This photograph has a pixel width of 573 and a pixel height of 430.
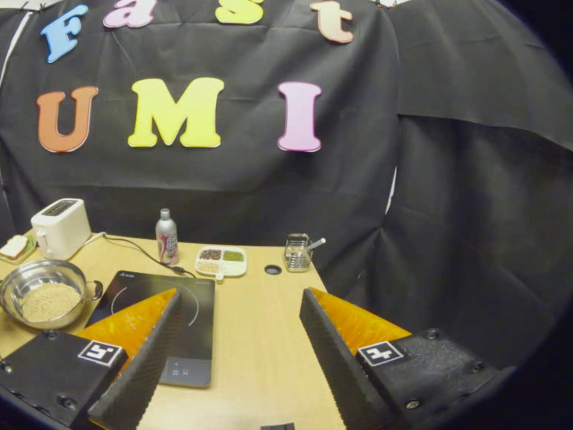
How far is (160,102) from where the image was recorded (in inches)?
27.51

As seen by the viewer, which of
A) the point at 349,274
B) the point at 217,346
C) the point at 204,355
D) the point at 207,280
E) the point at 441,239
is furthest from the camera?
the point at 349,274

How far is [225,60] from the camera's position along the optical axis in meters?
0.695

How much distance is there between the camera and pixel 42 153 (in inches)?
23.25

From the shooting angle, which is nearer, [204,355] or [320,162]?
[204,355]

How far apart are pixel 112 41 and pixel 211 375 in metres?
1.266

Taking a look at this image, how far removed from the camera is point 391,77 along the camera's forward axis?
29.79 inches

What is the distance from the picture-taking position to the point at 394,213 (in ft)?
2.964

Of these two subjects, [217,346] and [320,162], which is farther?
[320,162]

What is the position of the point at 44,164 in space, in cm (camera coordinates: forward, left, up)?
(61.1, 102.1, 23.8)

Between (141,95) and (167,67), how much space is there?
0.158 metres

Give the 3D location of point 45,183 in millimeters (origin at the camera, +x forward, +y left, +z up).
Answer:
(643, 1034, 142)

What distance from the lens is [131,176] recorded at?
0.770 m

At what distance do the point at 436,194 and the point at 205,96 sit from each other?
90.3 cm

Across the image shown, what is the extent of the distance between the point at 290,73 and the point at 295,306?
86.8 centimetres

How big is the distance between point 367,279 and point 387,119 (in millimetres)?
785

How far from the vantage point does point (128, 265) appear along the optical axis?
2.045 feet

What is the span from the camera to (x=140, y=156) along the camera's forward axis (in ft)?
2.465

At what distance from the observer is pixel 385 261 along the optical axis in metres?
0.951

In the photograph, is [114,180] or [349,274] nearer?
[114,180]

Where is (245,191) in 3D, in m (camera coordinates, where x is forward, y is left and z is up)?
(0.887, 0.152, 0.101)

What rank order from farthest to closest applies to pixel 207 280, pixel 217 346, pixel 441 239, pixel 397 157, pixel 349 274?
pixel 349 274
pixel 397 157
pixel 441 239
pixel 207 280
pixel 217 346

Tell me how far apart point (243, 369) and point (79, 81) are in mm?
1216
